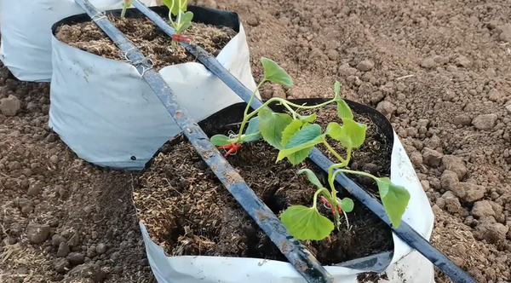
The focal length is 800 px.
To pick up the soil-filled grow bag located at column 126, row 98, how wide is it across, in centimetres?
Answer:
That'd be about 38.9 cm.
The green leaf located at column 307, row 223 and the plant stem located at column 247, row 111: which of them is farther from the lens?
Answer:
The plant stem is farther.
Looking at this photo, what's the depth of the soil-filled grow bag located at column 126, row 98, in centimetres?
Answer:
Approximately 146.7 cm.
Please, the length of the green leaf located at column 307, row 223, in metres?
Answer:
Roughly 0.073 m at its longest.
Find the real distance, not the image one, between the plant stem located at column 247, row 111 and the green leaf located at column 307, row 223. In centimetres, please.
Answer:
Just about 30.8 cm.
